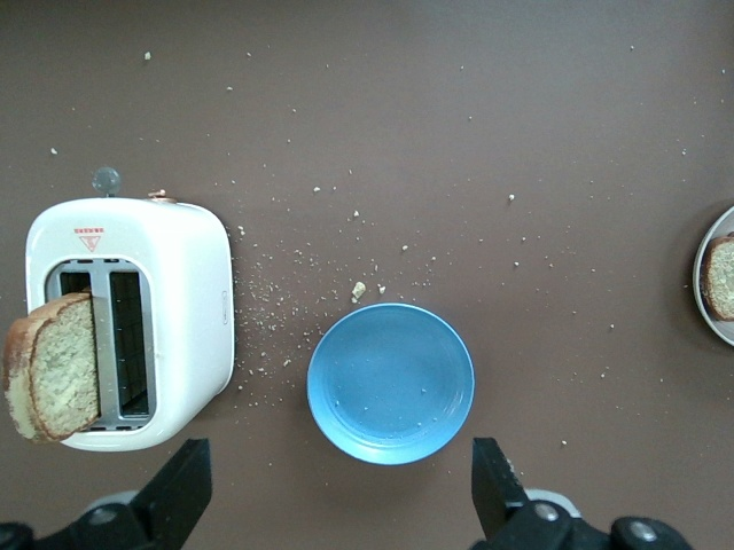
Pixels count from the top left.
On which side of the toaster, right or left as the camera sees it, should a brace go so it doesn't tip when the gripper pushes it sideways?
Left.
Does moving the toaster to the image centre require decreasing its x-coordinate?
No.
